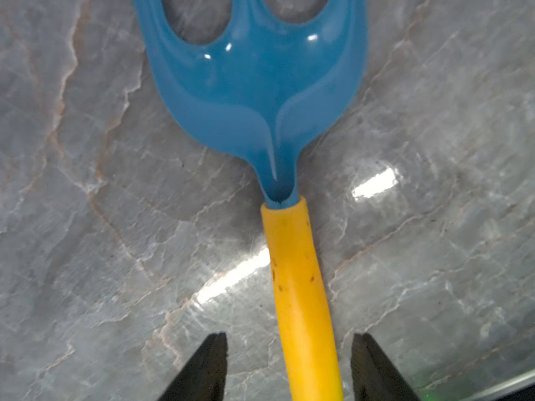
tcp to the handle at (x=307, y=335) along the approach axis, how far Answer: That'd be 11 millimetres.
